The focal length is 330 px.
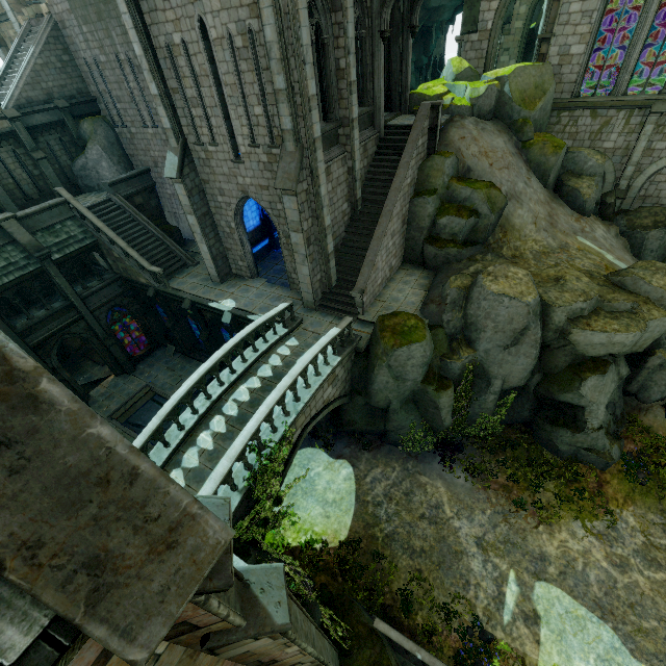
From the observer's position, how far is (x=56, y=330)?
19.3 m

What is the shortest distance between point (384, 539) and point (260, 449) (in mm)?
7574

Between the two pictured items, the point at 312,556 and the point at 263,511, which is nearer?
the point at 263,511

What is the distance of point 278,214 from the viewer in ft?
50.8

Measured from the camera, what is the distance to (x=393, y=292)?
17.0 m

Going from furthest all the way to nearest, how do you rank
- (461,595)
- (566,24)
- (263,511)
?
(566,24), (461,595), (263,511)

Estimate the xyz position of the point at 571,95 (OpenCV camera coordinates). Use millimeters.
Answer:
(14120, -14058, 19688)

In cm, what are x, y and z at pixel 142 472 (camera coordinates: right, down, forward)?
(-131, 96, 228)

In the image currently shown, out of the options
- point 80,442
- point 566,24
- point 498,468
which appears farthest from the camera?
point 566,24

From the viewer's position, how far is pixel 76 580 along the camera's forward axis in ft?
6.38

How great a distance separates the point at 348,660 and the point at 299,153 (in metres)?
16.9

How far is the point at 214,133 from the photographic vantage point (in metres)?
14.4

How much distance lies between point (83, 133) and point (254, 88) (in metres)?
16.4

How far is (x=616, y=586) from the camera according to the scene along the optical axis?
1240 cm

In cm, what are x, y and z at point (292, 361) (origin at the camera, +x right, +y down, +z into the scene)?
(-165, 118, 1375)

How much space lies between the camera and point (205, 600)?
2.85m

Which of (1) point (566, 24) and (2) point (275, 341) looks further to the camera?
(1) point (566, 24)

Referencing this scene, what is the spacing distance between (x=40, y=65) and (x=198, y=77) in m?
14.1

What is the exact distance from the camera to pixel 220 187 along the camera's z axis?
1628 cm

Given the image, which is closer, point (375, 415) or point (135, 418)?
point (375, 415)

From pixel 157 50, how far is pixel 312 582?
21348 millimetres

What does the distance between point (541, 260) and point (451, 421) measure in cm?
900

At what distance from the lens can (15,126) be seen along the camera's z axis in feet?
61.6
